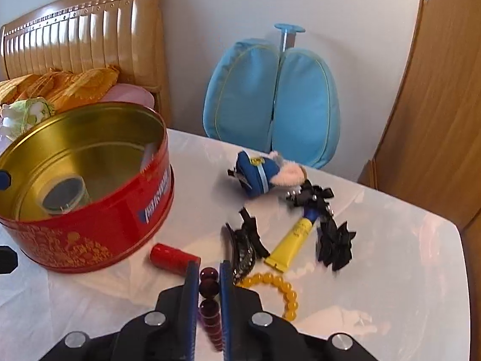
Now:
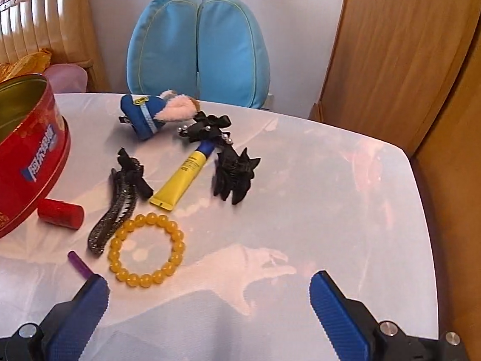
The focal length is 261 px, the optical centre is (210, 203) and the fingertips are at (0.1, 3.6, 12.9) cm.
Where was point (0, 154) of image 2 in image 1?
[123, 194]
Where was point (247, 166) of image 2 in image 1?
[346, 238]
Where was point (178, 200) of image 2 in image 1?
[290, 262]
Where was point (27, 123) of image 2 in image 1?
[153, 166]
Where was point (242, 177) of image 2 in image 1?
[344, 248]
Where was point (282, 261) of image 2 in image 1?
[368, 321]
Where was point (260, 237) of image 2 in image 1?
[353, 300]
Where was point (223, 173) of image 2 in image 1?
[330, 243]
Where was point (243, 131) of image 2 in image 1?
[337, 200]
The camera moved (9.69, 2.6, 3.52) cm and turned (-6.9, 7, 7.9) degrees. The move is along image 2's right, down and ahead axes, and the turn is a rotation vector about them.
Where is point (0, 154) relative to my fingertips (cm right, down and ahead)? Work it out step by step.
Same point in image 1: (123, 194)
Lens distortion: too large to triangulate
Depth by eye ≈ 19.8 cm
Right of the camera ≈ -21.3 cm
Down from the camera ≈ -5.0 cm
From the fingertips = (right, down, depth) − fingertips = (-21.3, -5.0, 19.8) − (0.1, 3.6, 12.9) = (-21.4, -8.6, 6.9) cm
Between the fingers? no
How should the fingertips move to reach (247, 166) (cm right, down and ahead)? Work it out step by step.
Same point in image 1: (346, 238)
Lens distortion: too large to triangulate
Depth by eye ≈ 27.7 cm
Right of the camera = (x − centre x) × depth / focal length = (247 − 210) × 27.7 / 261 = 3.9 cm
Down from the camera = (y − centre y) × depth / focal length = (166 − 203) × 27.7 / 261 = -3.9 cm
From the fingertips = (right, down, depth) − fingertips = (3.9, -3.9, 27.7) − (0.1, 3.6, 12.9) = (3.8, -7.5, 14.8) cm
Between the fingers? no
